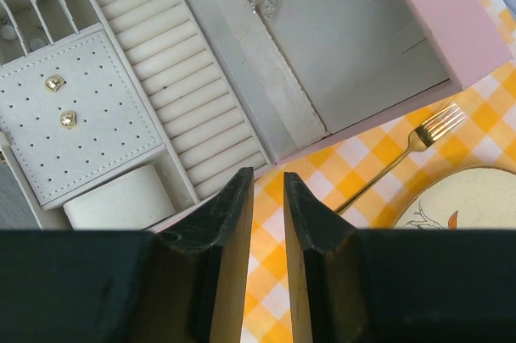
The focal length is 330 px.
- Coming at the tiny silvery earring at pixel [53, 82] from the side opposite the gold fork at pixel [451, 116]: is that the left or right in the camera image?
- Left
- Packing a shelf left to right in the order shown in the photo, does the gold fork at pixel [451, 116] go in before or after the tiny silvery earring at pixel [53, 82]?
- After
